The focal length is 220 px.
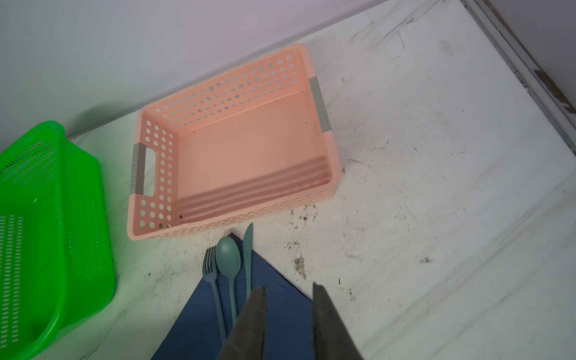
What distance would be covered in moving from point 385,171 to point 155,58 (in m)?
0.471

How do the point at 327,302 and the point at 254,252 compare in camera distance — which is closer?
the point at 327,302

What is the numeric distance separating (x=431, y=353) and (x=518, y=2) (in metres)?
0.473

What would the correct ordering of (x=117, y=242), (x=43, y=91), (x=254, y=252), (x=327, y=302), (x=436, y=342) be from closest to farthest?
(x=327, y=302), (x=436, y=342), (x=254, y=252), (x=117, y=242), (x=43, y=91)

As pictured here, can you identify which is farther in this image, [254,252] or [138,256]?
[138,256]

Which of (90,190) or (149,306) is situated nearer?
(149,306)

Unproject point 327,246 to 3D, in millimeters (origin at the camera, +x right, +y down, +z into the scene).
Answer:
(54, 85, 301)

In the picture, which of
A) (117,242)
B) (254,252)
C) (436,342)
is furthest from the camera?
(117,242)

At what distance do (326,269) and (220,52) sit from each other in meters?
0.433

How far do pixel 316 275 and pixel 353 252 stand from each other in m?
0.057

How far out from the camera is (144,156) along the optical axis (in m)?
0.339

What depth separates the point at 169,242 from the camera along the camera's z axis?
1.212 ft

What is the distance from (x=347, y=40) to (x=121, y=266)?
55.0 cm

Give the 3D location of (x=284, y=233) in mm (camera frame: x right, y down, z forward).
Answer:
(-6, 74, 322)

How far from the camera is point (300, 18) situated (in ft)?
1.359

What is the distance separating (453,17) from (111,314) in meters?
0.720

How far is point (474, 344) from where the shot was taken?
0.773 ft

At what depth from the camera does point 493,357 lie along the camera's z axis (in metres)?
0.229

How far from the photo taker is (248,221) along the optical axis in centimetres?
34.2

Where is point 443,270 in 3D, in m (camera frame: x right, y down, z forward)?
(0.182, 0.099, 0.260)

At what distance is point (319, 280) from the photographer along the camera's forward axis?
0.292 metres

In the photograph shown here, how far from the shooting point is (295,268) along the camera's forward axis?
12.01 inches

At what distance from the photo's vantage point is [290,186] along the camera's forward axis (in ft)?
1.102
